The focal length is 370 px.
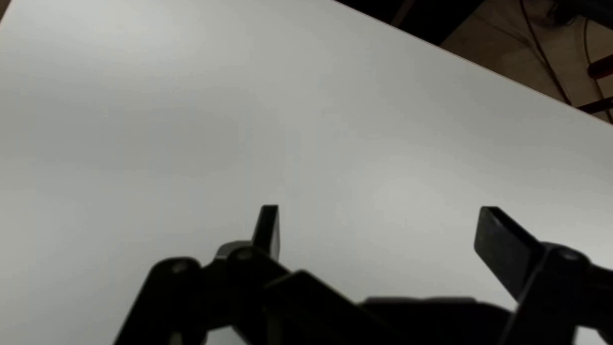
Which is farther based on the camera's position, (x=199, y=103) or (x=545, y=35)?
(x=545, y=35)

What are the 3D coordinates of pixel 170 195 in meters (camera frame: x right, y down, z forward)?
(-0.159, 0.027, 0.432)

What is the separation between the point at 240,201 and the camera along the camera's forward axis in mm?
435

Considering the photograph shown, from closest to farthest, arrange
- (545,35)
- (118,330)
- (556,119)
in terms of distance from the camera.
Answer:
(118,330) → (556,119) → (545,35)

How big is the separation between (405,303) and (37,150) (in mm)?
476

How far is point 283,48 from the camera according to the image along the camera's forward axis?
1.467ft

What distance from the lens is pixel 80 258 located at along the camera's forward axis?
42.2 cm

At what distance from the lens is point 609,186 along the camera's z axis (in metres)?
0.455

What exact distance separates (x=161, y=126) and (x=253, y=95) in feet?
0.375

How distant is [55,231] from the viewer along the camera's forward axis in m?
0.423

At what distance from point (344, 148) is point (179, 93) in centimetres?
20.7

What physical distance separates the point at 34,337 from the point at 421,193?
472mm

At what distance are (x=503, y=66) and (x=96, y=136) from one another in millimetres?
1462

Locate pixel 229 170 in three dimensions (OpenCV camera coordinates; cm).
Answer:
(-9.1, -0.2, 43.7)

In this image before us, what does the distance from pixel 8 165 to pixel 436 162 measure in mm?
499

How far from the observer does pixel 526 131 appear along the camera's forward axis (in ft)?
1.491

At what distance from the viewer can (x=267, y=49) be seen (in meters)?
0.446

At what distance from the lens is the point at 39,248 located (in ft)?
1.381

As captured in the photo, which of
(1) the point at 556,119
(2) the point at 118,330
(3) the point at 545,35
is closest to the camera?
(2) the point at 118,330

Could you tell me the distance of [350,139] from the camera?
0.445m

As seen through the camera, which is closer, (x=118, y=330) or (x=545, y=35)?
(x=118, y=330)

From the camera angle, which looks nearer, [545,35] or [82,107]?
[82,107]

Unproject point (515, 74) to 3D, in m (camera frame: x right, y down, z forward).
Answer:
(0.812, -0.381, 1.425)
